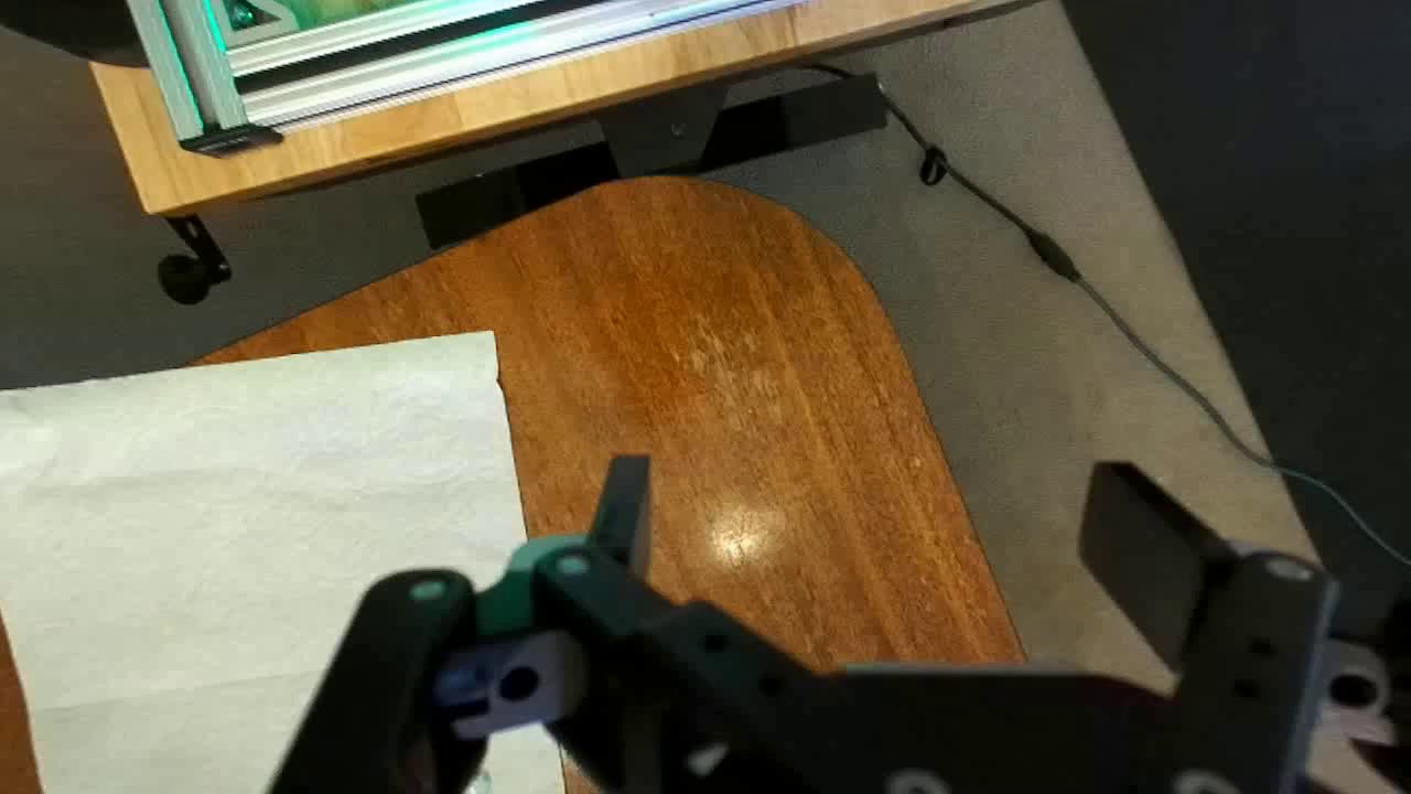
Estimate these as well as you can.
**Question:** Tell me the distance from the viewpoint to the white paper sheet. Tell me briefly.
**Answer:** The camera is 43.4 cm from the white paper sheet.

